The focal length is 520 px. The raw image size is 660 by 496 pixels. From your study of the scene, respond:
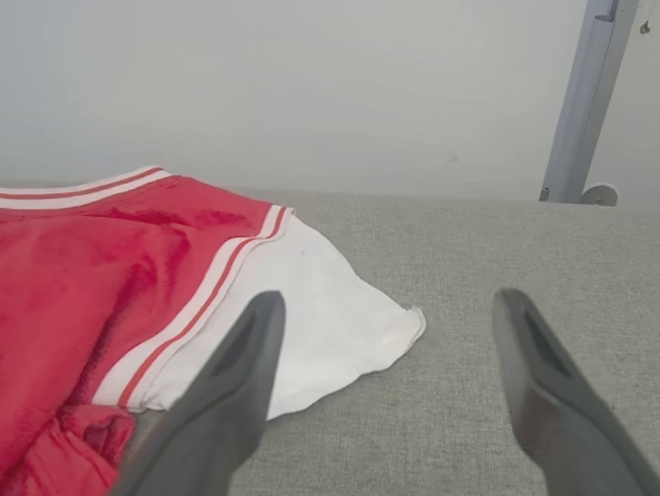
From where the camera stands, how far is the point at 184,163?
54.6cm

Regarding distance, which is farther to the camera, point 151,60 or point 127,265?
point 151,60

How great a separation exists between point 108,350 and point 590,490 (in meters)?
0.235

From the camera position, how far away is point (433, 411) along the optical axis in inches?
9.06

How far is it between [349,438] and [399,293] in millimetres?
91

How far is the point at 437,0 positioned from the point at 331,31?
9.8cm

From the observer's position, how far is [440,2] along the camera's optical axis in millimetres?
433

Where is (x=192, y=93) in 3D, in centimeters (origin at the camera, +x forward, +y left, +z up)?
(50.0, 13.2, 14.9)

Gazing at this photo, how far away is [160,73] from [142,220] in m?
0.220

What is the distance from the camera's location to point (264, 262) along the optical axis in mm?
299

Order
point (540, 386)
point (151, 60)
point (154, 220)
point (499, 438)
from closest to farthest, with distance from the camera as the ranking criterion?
point (540, 386) < point (499, 438) < point (154, 220) < point (151, 60)

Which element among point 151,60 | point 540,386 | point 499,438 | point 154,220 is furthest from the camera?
point 151,60

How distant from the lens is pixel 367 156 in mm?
525

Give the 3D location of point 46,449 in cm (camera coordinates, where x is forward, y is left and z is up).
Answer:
(21.3, 10.9, -7.8)

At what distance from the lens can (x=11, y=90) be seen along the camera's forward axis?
51.3 centimetres

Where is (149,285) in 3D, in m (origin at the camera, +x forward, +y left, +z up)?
(0.285, 0.095, -0.020)

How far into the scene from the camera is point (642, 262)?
1.007ft

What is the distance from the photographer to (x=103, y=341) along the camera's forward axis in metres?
0.259

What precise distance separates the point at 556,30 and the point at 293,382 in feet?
1.300

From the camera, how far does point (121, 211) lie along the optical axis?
0.336m

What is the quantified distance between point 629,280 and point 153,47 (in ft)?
1.431

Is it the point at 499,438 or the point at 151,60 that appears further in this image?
the point at 151,60

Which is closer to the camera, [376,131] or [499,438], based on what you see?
[499,438]
